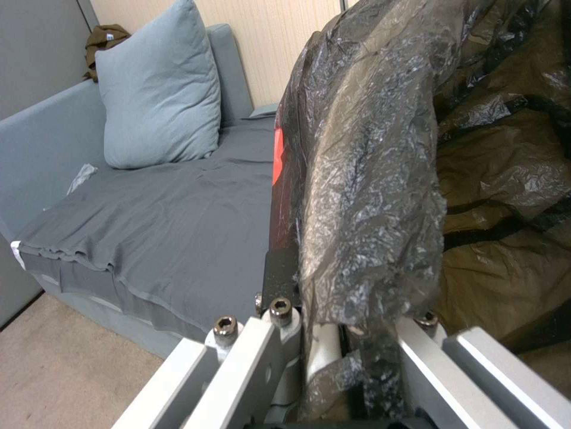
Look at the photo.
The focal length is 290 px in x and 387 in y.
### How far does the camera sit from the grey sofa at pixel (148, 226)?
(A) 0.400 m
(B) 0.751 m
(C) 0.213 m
B

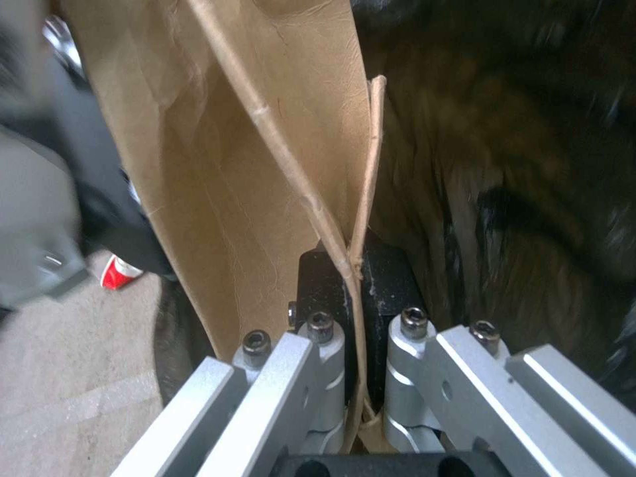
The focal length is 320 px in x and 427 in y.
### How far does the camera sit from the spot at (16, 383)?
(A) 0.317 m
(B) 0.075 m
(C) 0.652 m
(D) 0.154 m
C

